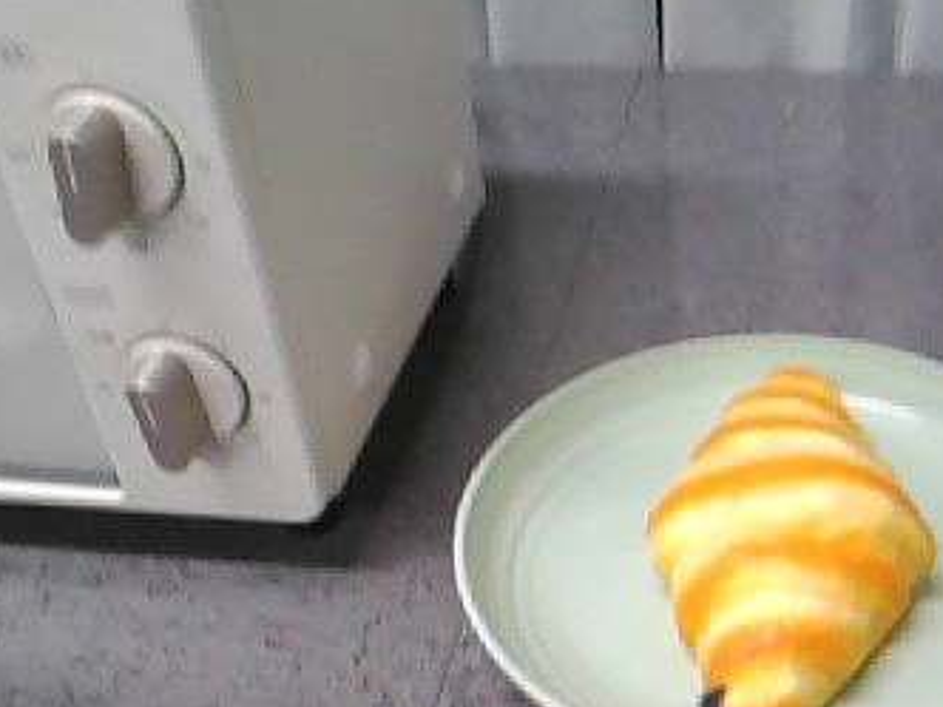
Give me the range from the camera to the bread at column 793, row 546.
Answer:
38.6 cm
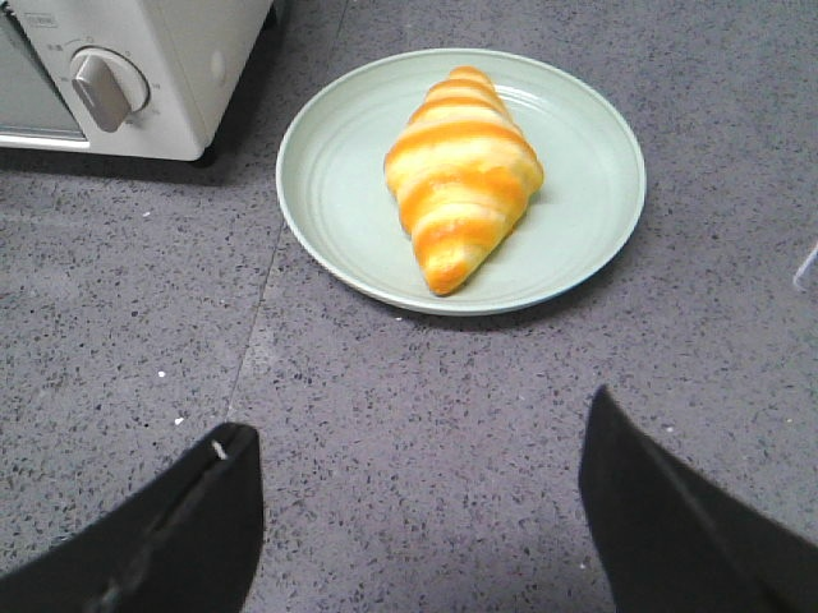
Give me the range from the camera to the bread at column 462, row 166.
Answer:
31.2 cm
